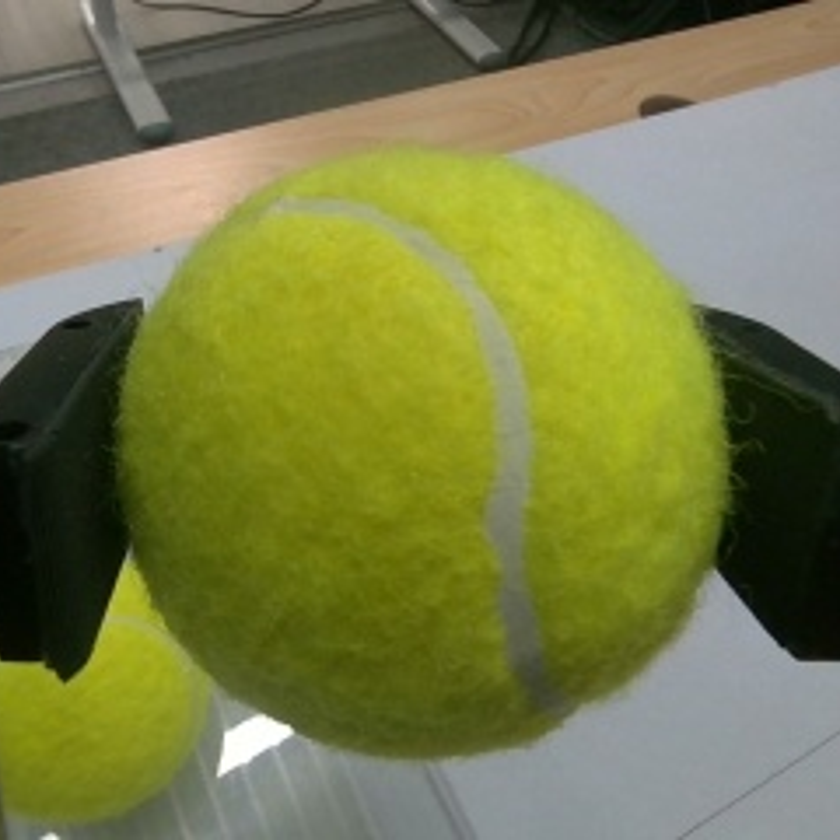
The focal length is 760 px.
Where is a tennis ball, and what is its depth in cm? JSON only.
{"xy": [421, 453], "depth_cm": 7.0}
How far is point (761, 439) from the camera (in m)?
0.090
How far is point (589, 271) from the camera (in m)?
0.077
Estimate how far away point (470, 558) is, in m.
0.070
